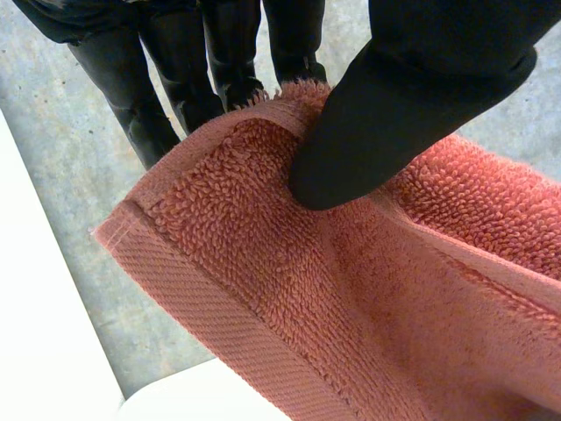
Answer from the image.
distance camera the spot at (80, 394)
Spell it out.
fifty-two centimetres
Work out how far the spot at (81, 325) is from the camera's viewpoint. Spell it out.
fifty-eight centimetres
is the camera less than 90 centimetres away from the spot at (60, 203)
yes
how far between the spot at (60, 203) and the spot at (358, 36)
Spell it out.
sixty-two centimetres
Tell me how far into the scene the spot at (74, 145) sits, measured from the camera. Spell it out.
sixty centimetres
